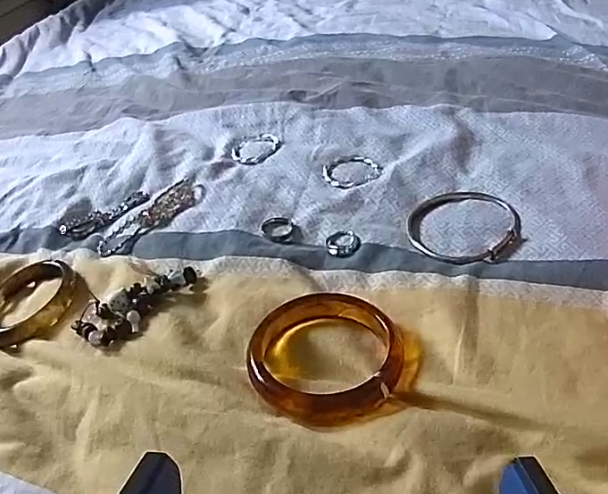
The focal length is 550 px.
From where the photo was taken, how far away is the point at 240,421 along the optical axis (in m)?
0.23

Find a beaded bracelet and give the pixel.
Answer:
(137, 305)

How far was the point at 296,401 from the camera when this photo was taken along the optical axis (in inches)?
9.41

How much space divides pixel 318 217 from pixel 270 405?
148 mm

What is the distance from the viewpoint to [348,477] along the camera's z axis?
208 millimetres

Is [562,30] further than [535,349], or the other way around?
[562,30]

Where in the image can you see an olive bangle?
(34, 304)

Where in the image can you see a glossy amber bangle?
(333, 371)

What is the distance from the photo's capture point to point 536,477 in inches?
3.78

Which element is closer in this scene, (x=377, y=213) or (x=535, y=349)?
(x=535, y=349)

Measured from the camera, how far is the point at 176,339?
0.28m

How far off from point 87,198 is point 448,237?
290 mm

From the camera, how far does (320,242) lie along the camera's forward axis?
0.34m

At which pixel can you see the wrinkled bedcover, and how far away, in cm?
(328, 6), 83.2 cm

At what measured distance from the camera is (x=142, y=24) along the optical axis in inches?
38.06

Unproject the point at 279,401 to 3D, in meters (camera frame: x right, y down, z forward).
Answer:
(-0.011, 0.069, 0.242)

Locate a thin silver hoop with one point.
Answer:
(464, 228)

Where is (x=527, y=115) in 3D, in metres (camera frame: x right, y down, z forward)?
(0.183, -0.114, 0.426)

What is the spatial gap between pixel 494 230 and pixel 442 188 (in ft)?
0.19

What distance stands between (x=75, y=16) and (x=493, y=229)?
122.0 cm

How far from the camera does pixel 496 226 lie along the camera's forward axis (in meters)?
0.32
